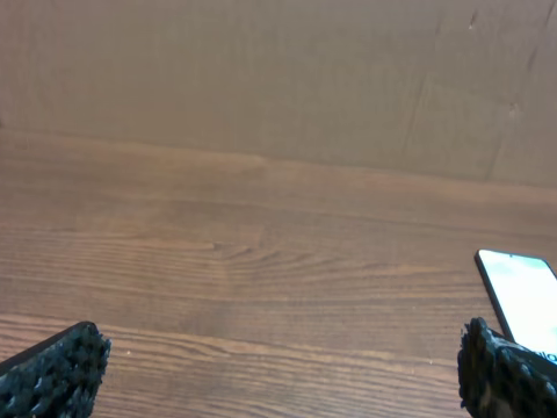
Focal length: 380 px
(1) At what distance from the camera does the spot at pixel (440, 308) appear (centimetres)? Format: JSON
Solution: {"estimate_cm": 34.7}
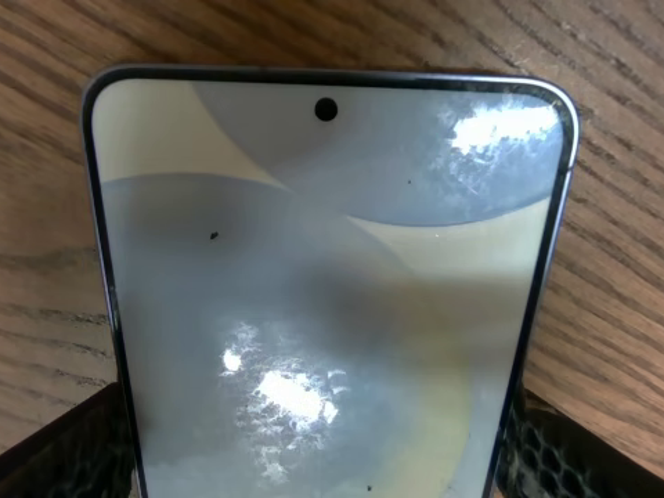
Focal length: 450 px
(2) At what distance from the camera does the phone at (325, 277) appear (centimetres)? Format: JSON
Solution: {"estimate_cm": 7.3}
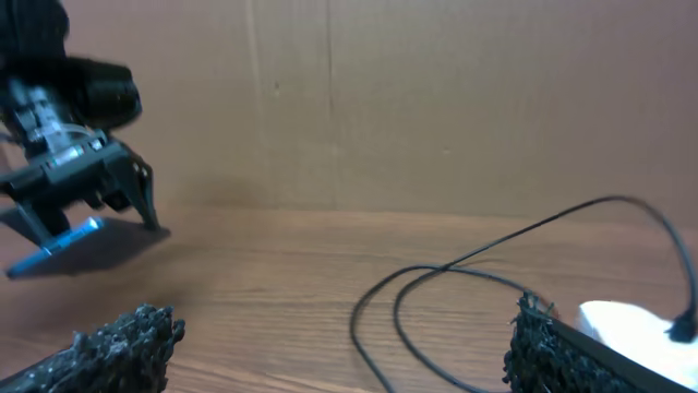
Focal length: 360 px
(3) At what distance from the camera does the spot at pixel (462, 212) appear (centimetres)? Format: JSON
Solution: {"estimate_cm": 62.3}
